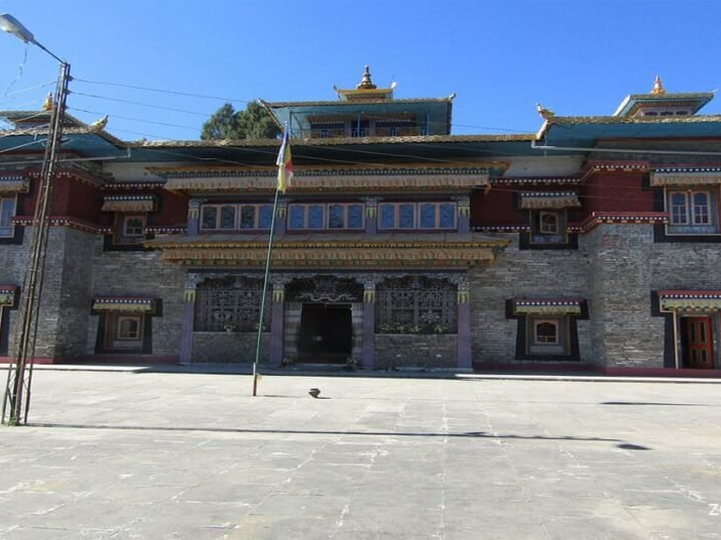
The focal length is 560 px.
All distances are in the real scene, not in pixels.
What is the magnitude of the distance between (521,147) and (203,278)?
12.8 m

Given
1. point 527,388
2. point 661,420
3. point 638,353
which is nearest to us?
point 661,420

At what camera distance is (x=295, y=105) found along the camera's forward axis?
2301 centimetres

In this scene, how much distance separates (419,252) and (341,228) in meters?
3.35

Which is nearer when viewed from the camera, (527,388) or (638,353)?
(527,388)

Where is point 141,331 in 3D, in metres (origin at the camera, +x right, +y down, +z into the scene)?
(-8.81, 2.49, 22.40)

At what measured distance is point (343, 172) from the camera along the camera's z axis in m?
20.6

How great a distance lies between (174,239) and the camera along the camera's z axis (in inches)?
808

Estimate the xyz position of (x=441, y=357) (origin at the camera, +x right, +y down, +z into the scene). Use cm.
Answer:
(280, 303, 1948)

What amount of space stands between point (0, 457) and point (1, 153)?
19.6 metres

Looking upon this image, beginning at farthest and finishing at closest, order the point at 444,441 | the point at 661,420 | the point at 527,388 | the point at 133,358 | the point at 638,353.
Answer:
1. the point at 133,358
2. the point at 638,353
3. the point at 527,388
4. the point at 661,420
5. the point at 444,441

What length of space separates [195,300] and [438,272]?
29.8 feet

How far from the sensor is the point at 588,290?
20445 mm

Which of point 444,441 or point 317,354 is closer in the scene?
point 444,441

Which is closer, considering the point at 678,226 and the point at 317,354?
the point at 678,226

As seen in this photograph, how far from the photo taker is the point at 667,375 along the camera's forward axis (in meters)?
18.2

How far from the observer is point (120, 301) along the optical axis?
857 inches

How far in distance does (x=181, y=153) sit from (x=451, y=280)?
11.4 meters

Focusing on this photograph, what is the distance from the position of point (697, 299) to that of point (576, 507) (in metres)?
16.4

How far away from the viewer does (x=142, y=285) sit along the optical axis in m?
22.4

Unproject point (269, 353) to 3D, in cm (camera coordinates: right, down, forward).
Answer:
(-330, 302, 2028)

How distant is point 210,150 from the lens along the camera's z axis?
21.2m

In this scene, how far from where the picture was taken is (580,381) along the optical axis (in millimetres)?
17236
